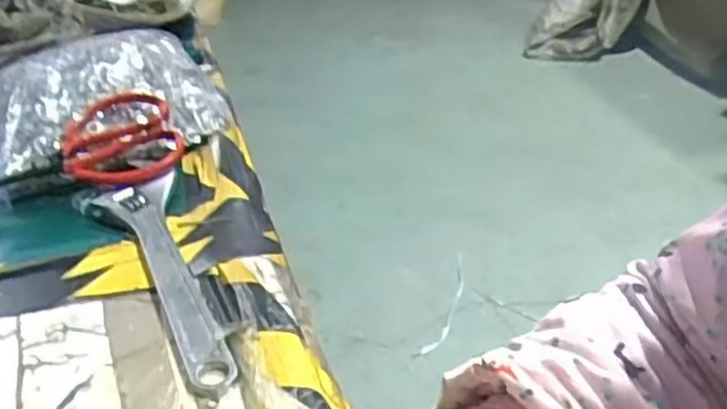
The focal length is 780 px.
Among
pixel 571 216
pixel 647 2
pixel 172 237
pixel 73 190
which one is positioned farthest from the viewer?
pixel 647 2

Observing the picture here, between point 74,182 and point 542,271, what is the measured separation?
126.5 centimetres

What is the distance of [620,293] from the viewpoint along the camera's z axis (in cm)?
34.8

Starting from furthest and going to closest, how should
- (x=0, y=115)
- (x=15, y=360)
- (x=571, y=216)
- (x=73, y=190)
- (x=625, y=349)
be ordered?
(x=571, y=216) > (x=0, y=115) > (x=73, y=190) > (x=15, y=360) > (x=625, y=349)

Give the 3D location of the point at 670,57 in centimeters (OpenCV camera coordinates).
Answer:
(98.5, -47.3, 249.8)

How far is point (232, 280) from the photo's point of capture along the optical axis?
56.7 cm

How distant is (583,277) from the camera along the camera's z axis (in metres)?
1.743

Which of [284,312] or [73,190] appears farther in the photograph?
[73,190]

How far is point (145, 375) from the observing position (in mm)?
503

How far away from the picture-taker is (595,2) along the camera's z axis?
103.31 inches

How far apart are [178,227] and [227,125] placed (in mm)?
156

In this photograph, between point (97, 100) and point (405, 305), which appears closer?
point (97, 100)

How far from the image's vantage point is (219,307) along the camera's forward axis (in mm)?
549

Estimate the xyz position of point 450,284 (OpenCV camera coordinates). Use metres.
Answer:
(0.189, 0.173, 1.690)

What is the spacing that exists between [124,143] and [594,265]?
51.50 inches

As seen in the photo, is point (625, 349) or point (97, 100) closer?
point (625, 349)

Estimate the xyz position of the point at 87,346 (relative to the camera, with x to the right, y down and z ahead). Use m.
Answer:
(-0.187, 0.097, 0.528)

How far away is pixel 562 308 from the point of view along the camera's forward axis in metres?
0.349

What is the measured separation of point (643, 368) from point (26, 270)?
1.570ft

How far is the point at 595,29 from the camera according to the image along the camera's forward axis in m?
2.600

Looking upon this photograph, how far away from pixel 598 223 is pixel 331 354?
74.8cm

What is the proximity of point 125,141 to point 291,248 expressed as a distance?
41.93 inches

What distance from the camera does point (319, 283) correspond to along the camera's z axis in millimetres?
1645
